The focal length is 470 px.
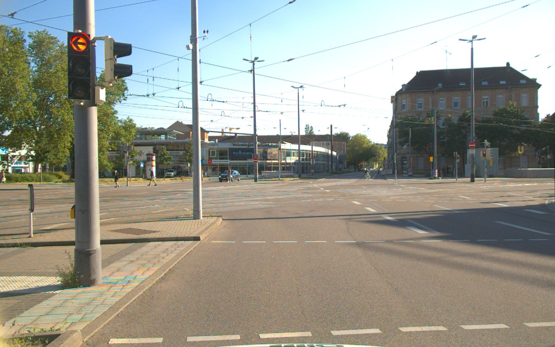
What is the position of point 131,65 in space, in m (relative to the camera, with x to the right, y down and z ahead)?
(-1.97, -1.32, 6.13)

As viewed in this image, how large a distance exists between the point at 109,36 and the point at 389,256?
5918mm

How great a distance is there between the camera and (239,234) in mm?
11441

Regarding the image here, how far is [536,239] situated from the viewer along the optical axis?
11170 millimetres

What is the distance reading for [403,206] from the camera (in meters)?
19.7

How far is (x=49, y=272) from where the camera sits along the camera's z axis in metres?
7.13

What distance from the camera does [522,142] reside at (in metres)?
79.5

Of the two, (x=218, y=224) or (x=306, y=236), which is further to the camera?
(x=218, y=224)

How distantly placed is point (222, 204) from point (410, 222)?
30.2 ft

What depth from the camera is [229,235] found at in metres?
11.2

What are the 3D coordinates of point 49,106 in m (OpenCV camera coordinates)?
(-33.24, -8.71, 66.64)

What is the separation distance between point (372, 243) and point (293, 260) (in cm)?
281

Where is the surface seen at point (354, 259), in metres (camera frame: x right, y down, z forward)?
(1.30, 1.51, 8.33)

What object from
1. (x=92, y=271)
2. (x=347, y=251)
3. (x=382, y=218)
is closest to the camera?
(x=92, y=271)

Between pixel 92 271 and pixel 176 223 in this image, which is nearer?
pixel 92 271

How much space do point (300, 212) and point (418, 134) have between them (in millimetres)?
67007

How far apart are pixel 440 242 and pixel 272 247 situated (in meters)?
3.89

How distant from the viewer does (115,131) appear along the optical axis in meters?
73.4

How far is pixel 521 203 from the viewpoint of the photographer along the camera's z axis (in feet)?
72.2

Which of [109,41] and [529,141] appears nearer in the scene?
[109,41]

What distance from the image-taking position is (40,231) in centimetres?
1220

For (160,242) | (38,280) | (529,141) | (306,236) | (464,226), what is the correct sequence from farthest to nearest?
(529,141)
(464,226)
(306,236)
(160,242)
(38,280)

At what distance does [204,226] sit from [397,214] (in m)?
7.98
